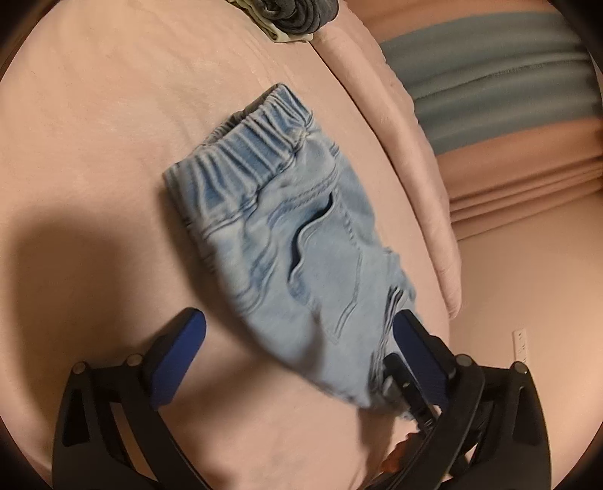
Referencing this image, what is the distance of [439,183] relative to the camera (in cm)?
98.1

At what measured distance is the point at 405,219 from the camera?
1.750 feet

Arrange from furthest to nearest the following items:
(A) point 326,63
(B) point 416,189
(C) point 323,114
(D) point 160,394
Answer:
(B) point 416,189
(A) point 326,63
(C) point 323,114
(D) point 160,394

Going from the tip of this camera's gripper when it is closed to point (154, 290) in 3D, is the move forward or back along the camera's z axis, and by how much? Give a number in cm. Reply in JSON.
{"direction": "back", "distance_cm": 3.7}

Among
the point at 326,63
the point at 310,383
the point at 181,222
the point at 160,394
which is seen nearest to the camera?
the point at 160,394

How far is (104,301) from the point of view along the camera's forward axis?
0.238ft

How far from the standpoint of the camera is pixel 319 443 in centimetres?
14.3

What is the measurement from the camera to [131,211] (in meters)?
0.09

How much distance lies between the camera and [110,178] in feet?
0.27

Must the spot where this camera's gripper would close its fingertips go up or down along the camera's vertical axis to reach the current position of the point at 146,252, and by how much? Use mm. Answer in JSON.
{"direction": "up", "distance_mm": 31}

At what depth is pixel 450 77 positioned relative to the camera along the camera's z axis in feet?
2.55

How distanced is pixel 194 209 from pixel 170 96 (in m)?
0.10

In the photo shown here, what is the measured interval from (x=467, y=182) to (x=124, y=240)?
66.14 inches

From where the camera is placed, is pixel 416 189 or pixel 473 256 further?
pixel 473 256

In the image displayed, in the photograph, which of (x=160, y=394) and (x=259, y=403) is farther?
(x=259, y=403)

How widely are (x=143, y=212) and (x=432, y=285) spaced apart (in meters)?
0.78

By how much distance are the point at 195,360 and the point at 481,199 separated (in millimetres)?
1758

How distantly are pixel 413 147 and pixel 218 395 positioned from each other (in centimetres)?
64.9

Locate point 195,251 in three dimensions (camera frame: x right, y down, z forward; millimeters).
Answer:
(-56, 3, 117)

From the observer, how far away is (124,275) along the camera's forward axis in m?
0.08

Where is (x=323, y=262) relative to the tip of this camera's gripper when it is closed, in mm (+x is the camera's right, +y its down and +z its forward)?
(18, -22, 46)

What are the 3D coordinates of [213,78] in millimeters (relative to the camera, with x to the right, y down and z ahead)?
(-75, -144, 150)

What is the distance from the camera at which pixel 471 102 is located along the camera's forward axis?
0.82m

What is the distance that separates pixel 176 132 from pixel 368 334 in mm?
236

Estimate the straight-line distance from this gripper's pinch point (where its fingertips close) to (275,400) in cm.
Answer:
7.0

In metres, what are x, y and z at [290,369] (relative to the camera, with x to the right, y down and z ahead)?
(-0.007, 0.087, 0.147)

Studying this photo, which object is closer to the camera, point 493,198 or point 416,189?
point 416,189
